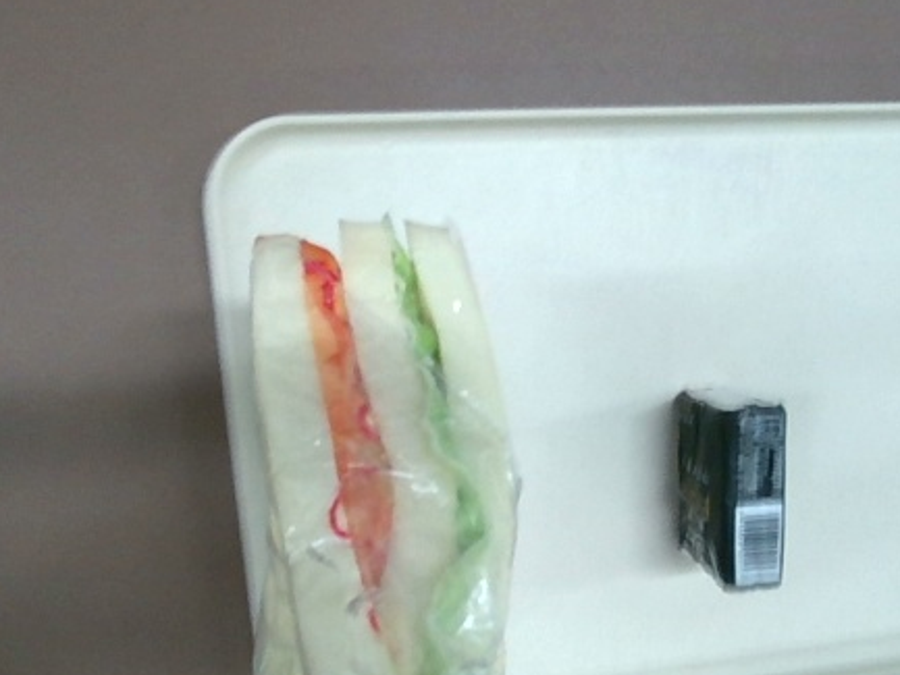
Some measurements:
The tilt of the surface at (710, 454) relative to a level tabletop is 88°.
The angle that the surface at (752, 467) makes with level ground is 4°.
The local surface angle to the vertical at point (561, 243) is 90°.
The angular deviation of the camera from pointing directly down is 5°.
